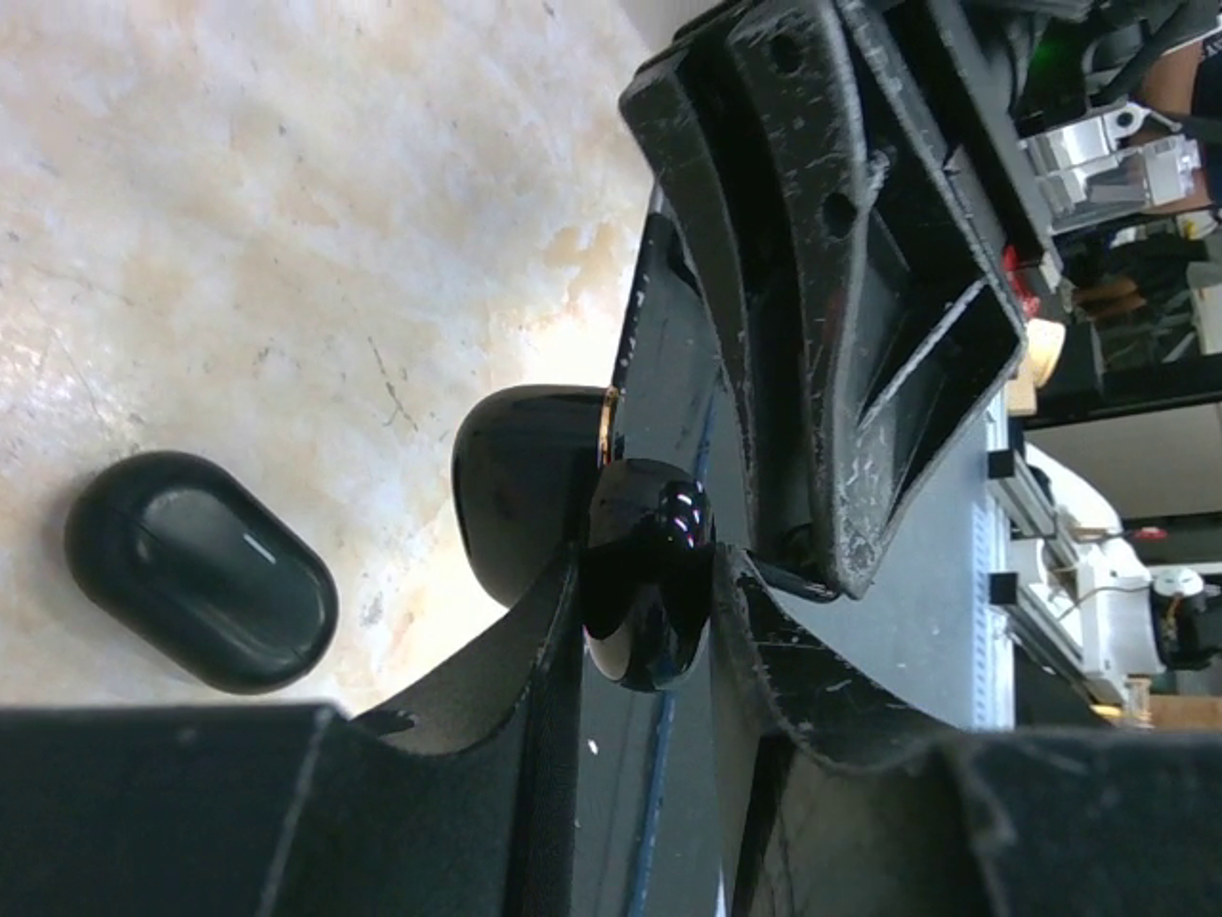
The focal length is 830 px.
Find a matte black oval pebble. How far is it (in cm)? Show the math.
Location: (184, 558)
Endpoints: (90, 486), (322, 655)
Apparent size = √((322 - 90)² + (655 - 486)²) = 287 px
Real size ≈ 6.4 cm
Distance from the camera = focal length × real size / apparent size = 830 × 6.4 / 287 = 18.5 cm
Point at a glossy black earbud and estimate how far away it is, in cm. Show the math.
Location: (652, 553)
Endpoints: (636, 688), (653, 461)
Apparent size = √((653 - 636)² + (688 - 461)²) = 228 px
Real size ≈ 3.8 cm
Distance from the camera = focal length × real size / apparent size = 830 × 3.8 / 228 = 13.8 cm
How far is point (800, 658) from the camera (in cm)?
9.6
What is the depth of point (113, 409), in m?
0.194
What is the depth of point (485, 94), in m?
0.313
